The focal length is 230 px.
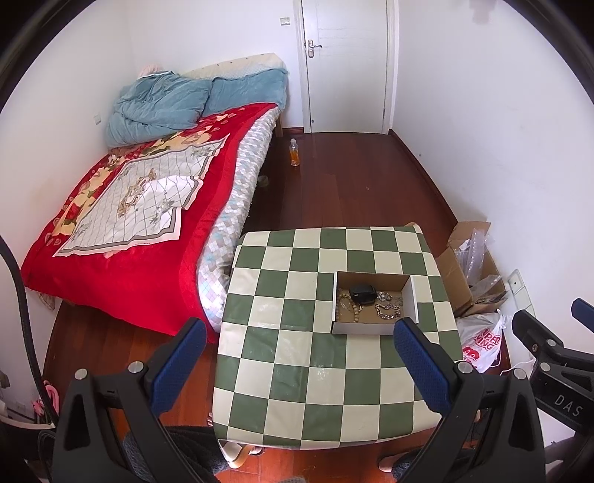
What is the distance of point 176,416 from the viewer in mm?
682

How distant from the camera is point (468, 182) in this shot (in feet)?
3.240

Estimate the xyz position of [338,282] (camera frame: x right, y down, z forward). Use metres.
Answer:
(0.090, 0.071, 0.513)

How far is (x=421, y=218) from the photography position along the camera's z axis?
1294 millimetres

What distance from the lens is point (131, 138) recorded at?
4.318 feet

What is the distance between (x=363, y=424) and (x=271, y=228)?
1119mm

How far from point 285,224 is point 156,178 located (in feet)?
2.508

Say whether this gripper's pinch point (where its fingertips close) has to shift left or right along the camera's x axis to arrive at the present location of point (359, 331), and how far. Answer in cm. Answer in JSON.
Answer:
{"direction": "right", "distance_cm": 12.8}

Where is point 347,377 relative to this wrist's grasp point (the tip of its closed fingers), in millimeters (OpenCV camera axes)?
(100, 219, 274)

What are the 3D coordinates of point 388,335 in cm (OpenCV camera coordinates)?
(19.8, 18.5, 45.1)

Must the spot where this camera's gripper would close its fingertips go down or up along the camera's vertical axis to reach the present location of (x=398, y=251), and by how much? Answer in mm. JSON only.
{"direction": "up", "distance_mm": 35}

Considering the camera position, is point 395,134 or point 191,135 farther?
point 395,134

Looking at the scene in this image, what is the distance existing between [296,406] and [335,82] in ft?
7.857

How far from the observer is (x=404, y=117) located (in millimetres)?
1692

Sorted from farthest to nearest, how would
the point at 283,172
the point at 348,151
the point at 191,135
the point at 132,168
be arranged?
the point at 348,151, the point at 283,172, the point at 191,135, the point at 132,168

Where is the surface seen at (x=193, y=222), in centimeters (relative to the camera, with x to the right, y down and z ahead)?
(-32.8, -9.2, 65.4)

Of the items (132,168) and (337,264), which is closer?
(337,264)

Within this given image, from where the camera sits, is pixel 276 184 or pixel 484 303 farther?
pixel 276 184

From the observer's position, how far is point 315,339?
1.525 ft

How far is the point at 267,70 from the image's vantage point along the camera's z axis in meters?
1.549

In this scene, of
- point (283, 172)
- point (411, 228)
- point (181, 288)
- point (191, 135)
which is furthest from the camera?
point (283, 172)

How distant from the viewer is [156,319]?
65.0cm

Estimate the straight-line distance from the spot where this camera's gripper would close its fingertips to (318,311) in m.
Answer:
0.392

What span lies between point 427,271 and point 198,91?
2.064 meters

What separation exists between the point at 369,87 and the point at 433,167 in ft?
3.628

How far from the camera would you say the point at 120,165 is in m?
1.204

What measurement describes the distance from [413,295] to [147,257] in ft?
2.312
